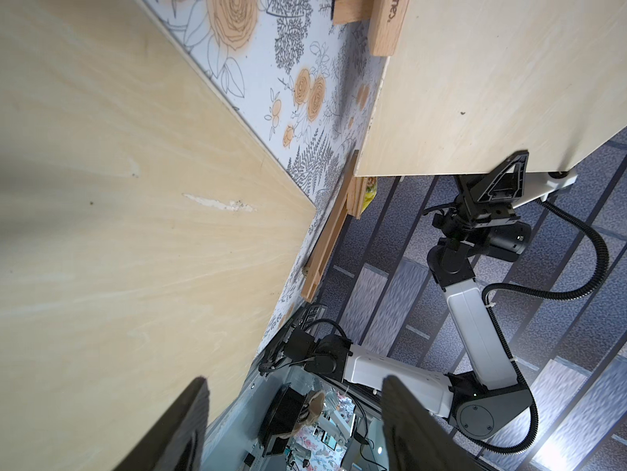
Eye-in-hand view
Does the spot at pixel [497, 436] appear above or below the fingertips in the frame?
Below.

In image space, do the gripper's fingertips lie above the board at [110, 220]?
No.

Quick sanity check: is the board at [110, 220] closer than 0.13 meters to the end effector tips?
Yes.

